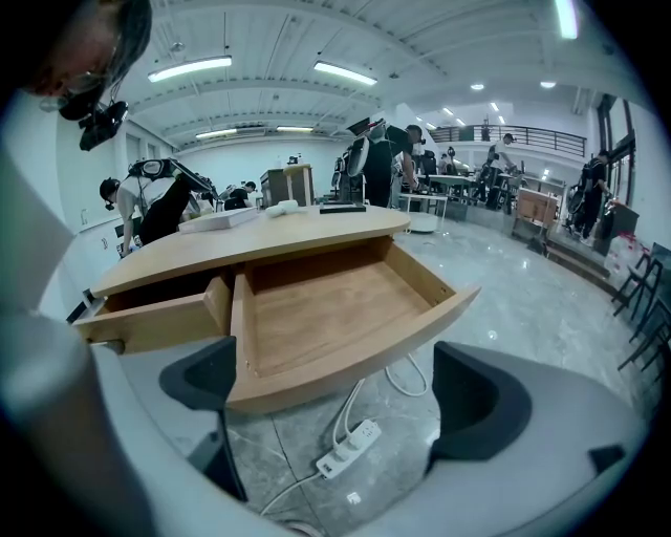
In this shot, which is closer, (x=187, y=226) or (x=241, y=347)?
(x=241, y=347)

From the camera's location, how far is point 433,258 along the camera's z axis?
1.14 metres

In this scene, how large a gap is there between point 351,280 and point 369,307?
0.08 metres

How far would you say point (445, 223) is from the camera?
2159 millimetres

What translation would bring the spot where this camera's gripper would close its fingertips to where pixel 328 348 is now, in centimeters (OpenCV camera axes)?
(0.1, 7.1, 11.3)

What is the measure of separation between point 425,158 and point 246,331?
4.33 m

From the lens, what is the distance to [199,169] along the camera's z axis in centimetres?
353.5

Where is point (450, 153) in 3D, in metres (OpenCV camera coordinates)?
(2.388, -2.269, 2.365)

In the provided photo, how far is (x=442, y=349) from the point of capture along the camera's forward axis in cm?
6.3

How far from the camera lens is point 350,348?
14.1 cm

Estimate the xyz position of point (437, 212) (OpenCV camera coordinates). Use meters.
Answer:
(2.170, -1.096, 2.826)

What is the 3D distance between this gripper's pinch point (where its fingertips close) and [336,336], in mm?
143

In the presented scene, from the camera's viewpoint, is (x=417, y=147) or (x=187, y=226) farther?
(x=417, y=147)

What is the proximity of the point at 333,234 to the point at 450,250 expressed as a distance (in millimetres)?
1483

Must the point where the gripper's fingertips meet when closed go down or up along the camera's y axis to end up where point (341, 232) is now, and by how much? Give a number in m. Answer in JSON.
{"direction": "up", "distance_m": 0.116}

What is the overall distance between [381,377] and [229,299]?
19.07 inches

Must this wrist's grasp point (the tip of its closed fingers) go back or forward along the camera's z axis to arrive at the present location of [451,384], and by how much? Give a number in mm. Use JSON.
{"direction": "back", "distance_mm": 54}

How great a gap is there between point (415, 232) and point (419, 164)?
245.9 cm

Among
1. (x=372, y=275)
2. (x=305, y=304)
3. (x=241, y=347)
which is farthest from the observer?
(x=372, y=275)

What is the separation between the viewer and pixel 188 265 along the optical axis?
7.93 inches

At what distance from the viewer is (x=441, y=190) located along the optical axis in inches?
104.78

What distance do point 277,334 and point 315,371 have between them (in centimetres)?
13.7

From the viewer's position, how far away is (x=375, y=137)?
4.482 feet

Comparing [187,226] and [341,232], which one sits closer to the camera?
[341,232]

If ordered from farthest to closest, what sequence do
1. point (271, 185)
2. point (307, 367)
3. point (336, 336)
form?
point (271, 185), point (336, 336), point (307, 367)

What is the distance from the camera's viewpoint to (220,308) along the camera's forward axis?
21.3cm

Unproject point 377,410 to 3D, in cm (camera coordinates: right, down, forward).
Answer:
(12.7, 40.5, 34.0)
